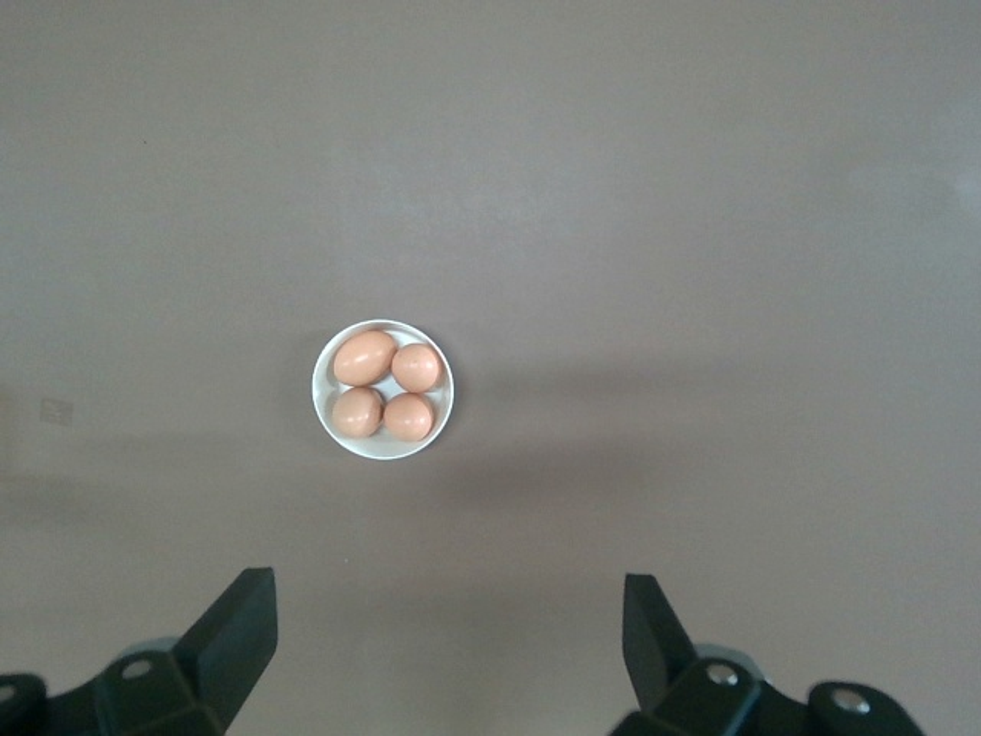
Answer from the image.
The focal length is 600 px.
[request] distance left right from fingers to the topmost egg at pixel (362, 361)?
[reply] For the topmost egg at pixel (362, 361): 9.8cm to the left.
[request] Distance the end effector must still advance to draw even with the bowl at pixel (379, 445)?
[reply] 35.1cm or so.
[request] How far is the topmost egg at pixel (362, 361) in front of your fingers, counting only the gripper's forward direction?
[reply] Close to 34.8cm.
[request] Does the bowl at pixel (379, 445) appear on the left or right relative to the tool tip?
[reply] Hmm, left.
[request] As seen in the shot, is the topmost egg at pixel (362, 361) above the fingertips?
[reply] Yes.
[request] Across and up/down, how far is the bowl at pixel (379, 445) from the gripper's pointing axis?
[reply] To center the bowl at pixel (379, 445) on the tool axis, the gripper moves 8.6cm to the left and 4.6cm down.
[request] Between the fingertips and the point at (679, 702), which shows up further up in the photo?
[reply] In the photo, the fingertips appear further up.
